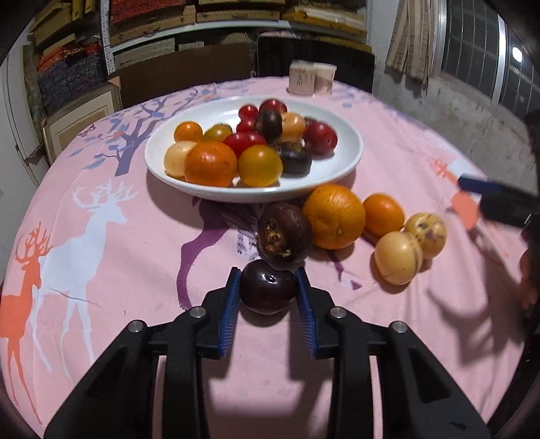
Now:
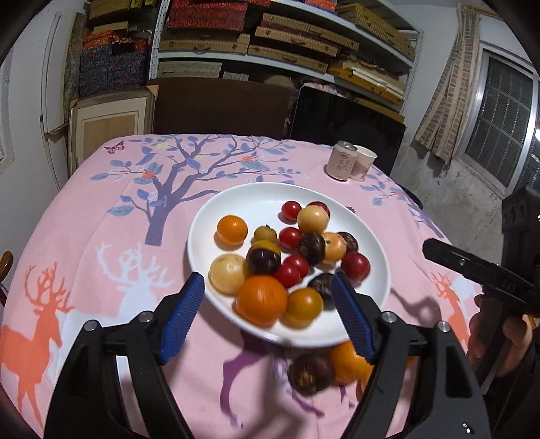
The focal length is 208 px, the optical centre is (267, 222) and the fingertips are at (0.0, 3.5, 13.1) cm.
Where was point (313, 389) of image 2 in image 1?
[287, 255]
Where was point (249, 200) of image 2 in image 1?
[207, 116]
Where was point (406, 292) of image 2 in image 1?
[393, 167]
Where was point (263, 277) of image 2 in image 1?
[207, 142]
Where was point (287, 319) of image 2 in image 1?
[244, 183]
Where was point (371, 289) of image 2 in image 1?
[343, 155]
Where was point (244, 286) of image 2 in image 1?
[189, 154]
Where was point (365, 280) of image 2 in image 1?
[333, 148]
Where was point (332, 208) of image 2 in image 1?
[292, 105]
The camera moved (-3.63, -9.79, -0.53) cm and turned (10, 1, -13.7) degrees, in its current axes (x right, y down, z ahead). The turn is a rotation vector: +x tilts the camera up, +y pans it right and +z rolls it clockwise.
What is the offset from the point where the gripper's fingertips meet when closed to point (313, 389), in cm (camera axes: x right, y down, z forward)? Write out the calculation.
Match in image 1: (287, 255)
Lens distortion: too large to triangulate
Estimated depth ≈ 13.0 cm
Right of the camera ≈ 3.9 cm
Down from the camera ≈ 14.1 cm
Offset = (right, down, depth) - fingertips = (3.9, 14.1, 13.0) - (0.0, 3.5, 13.1) = (3.9, 10.6, -0.1) cm
Is that point where the fingertips would close? no
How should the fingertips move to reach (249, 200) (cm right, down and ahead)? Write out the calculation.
Match in image 1: (207, 116)
Lens distortion: too large to triangulate
Estimated depth ≈ 31.5 cm
Right of the camera = (x - centre x) × depth / focal length = (249 - 267) × 31.5 / 208 = -2.7 cm
Down from the camera = (y - centre y) × depth / focal length = (200 - 222) × 31.5 / 208 = -3.3 cm
Offset = (right, down, depth) - fingertips = (-2.7, -3.3, 31.5) - (0.0, 3.5, 13.1) = (-2.7, -6.8, 18.4) cm
Is that point where the fingertips would close? no
